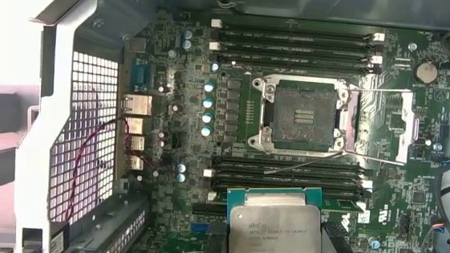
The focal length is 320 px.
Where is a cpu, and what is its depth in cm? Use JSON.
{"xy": [273, 245], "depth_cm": 14.4}
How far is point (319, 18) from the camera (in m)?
0.300
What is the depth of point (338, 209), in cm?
28.4
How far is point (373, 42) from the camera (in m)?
0.291
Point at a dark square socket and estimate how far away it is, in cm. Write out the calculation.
Pixel: (304, 116)
Endpoints: (274, 110), (335, 118)
Apparent size = √((335 − 274)² + (118 − 110)²) = 62 px
Real size ≈ 5.9 cm
Distance from the camera = focal length × real size ÷ apparent size = 320 × 5.9 ÷ 62 = 30.5 cm
